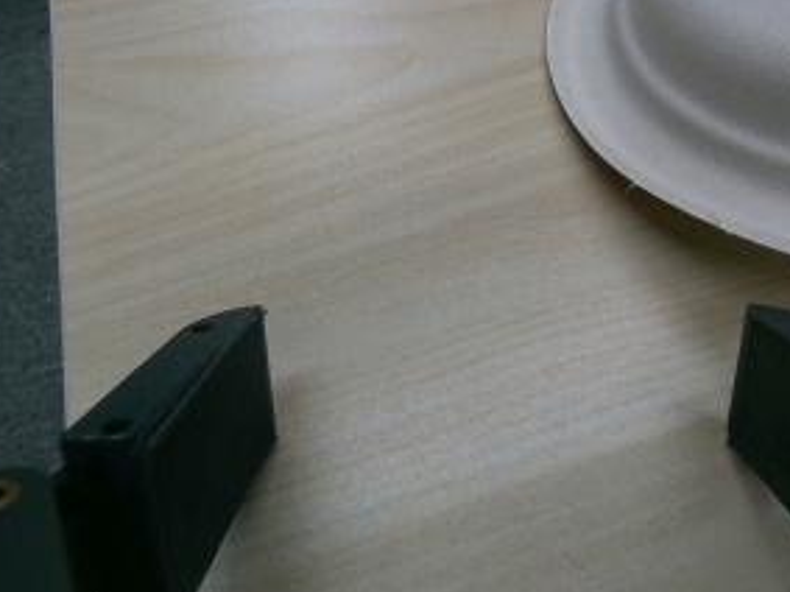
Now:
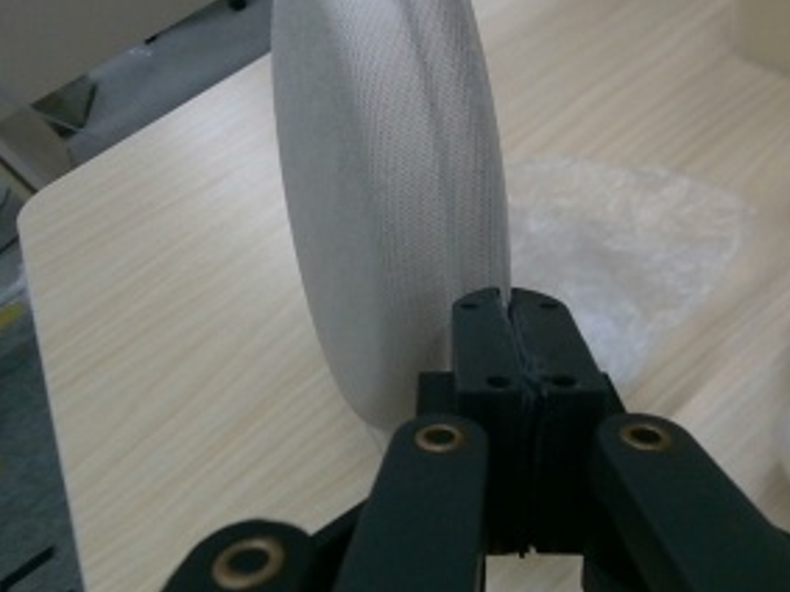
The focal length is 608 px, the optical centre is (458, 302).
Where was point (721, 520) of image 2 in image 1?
on the gripper
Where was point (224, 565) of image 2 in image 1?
on the gripper
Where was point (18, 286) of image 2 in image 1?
out of view
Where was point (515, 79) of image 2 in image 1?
out of view
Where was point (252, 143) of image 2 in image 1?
out of view
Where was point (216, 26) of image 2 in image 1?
out of view
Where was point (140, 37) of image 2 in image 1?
out of view
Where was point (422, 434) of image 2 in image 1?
on the gripper
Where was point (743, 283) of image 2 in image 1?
out of view
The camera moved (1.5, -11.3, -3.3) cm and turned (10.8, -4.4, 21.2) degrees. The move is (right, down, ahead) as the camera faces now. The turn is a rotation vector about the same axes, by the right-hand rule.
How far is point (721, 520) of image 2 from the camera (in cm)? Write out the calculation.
In image 1: it moves with the camera, so can't triangulate
Depth by eye ≈ 5.8 cm
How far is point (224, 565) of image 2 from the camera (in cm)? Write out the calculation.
In image 1: it moves with the camera, so can't triangulate
Depth by eye ≈ 5.5 cm
